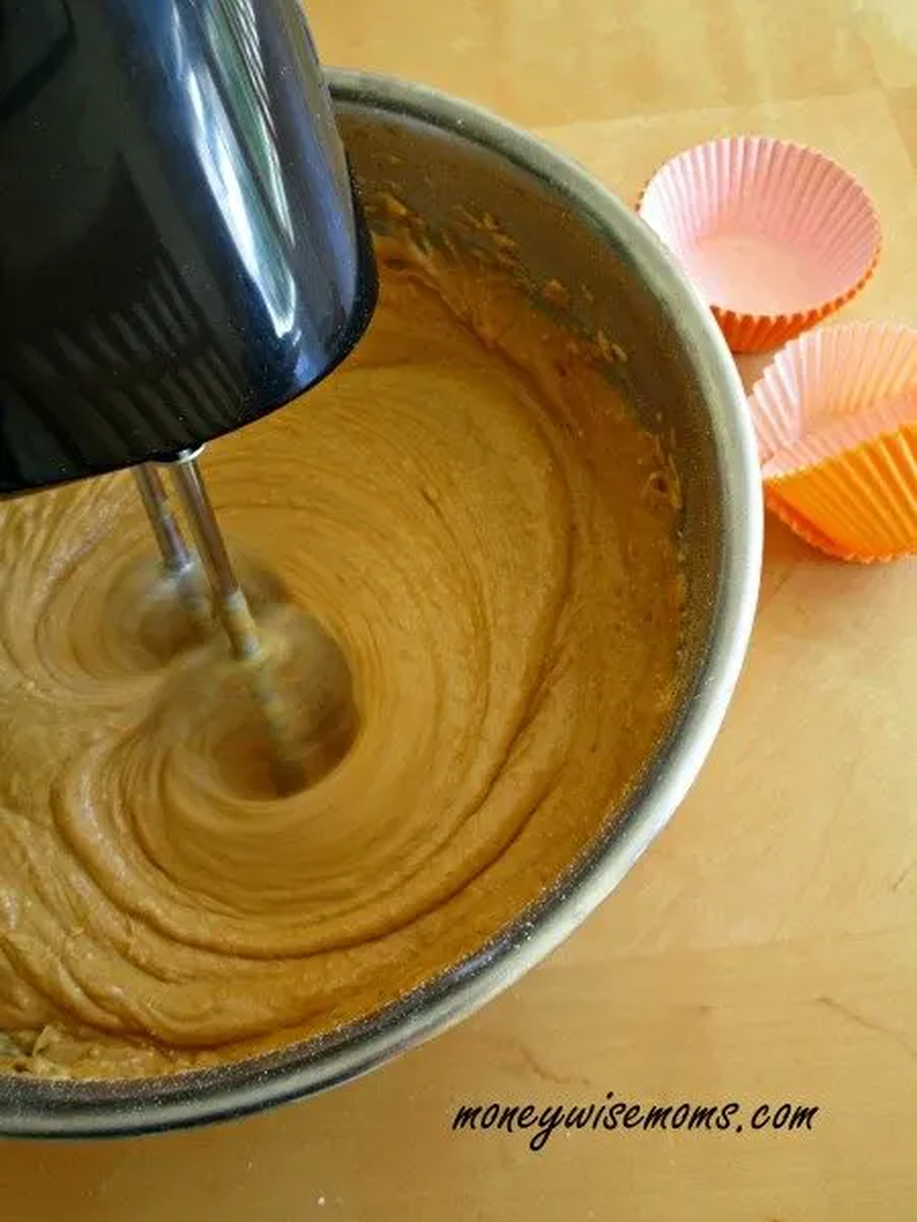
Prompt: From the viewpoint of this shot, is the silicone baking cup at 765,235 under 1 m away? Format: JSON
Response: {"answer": true}

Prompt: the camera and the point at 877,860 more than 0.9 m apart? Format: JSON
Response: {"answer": false}

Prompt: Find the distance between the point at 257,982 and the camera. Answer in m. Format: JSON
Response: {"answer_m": 0.449}

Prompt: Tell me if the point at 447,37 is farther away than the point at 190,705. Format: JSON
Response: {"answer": true}

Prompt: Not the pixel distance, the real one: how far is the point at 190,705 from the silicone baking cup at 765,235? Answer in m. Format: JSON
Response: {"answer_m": 0.213}

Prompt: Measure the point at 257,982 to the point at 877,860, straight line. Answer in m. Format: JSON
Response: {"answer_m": 0.151}

